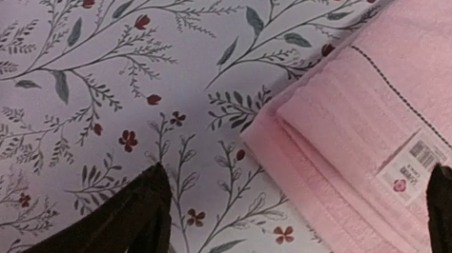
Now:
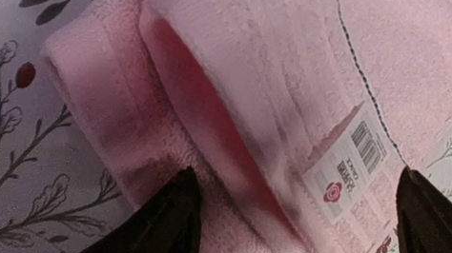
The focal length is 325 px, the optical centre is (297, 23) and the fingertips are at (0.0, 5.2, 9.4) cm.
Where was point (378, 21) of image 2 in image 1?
[425, 73]
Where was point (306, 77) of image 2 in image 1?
[368, 124]
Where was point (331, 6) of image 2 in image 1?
[377, 81]
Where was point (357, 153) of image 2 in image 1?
[416, 161]
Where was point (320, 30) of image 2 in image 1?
[373, 97]
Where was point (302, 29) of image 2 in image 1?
[358, 101]
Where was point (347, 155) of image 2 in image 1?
[407, 162]
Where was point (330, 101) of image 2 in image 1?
[390, 133]
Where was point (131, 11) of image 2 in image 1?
[273, 118]
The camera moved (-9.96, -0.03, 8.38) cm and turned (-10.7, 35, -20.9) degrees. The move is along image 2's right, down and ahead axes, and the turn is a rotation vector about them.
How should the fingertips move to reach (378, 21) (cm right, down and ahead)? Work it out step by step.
Same point in image 1: (425, 73)
Lens distortion: small
Corrected for the turn = (425, 73) rotated by (10.7, -35, 20.9) degrees = (208, 15)
Shift in x = 208 − 378 = -170 px
Pixels from centre = 208 − 297 = -89 px
Depth = (focal length × move right − pixels from centre × move ahead) / shift = (325 × (-9.96) − (-89) × 8.38) / (-170) = (-3237 − (-745.82)) / (-170) = -2491.18 / (-170) = 14.7 cm
Right of the camera = (x − centre x) × depth / focal length = (378 − 297) × 14.7 / 325 = 3.7 cm
Down from the camera = (y − centre y) × depth / focal length = (21 − 23) × 14.7 / 325 = -0.1 cm
From the fingertips = (right, down, depth) − fingertips = (3.7, -0.1, 14.7) − (0.0, 5.2, 9.4) = (3.7, -5.3, 5.3) cm
Between the fingers? no
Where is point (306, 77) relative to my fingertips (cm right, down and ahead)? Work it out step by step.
Same point in image 1: (368, 124)
Lens distortion: small
Corrected for the turn = (368, 124) rotated by (10.7, -35, 20.9) degrees = (134, 47)
Shift in x = 134 − 306 = -172 px
Pixels from centre = 134 − 297 = -163 px
Depth = (focal length × move right − pixels from centre × move ahead) / shift = (325 × (-9.96) − (-163) × 8.38) / (-172) = (-3237 − (-1365.94)) / (-172) = -1871.06 / (-172) = 10.9 cm
Right of the camera = (x − centre x) × depth / focal length = (306 − 297) × 10.9 / 325 = 0.3 cm
Down from the camera = (y − centre y) × depth / focal length = (77 − 23) × 10.9 / 325 = 1.8 cm
From the fingertips = (right, down, depth) − fingertips = (0.3, 1.8, 10.9) − (0.0, 5.2, 9.4) = (0.3, -3.4, 1.5) cm
Between the fingers? no
